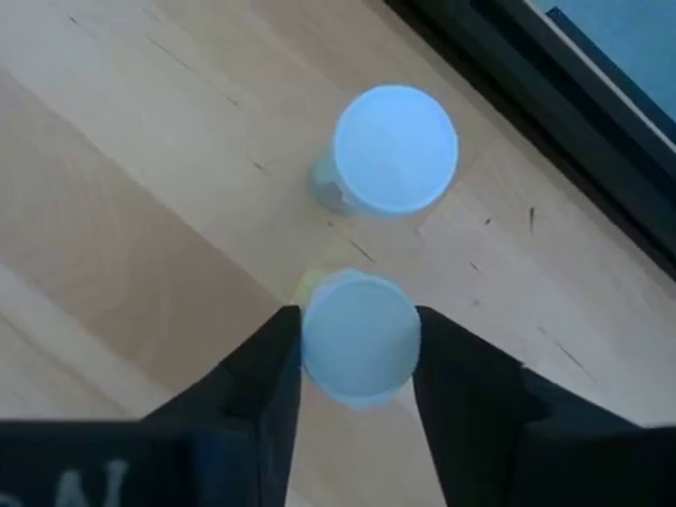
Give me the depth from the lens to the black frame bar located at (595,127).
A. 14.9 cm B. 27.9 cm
A
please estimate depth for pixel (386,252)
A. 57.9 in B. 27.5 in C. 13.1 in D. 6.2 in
D
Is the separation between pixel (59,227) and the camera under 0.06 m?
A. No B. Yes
A
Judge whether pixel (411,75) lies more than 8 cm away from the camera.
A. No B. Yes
B
